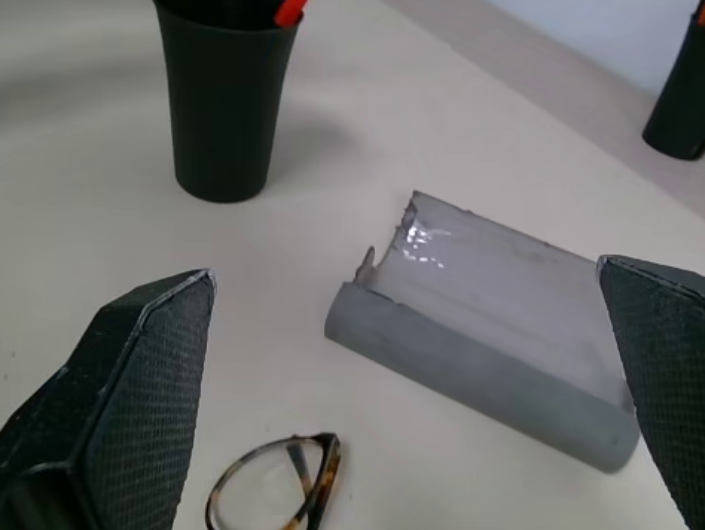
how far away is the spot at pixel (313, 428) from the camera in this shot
10.2 inches
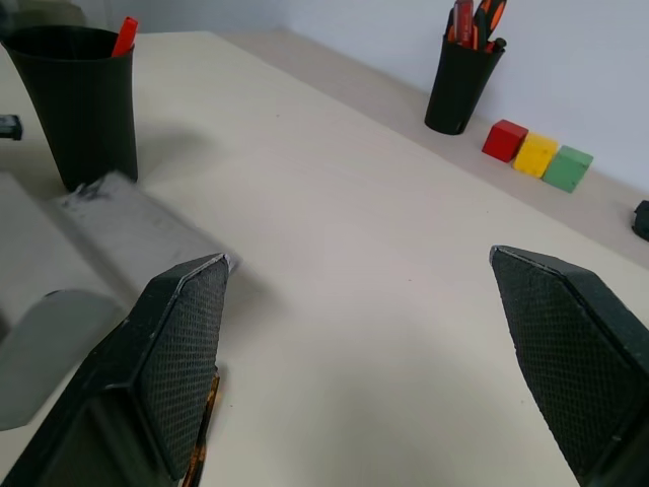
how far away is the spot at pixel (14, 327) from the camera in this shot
6.3 inches
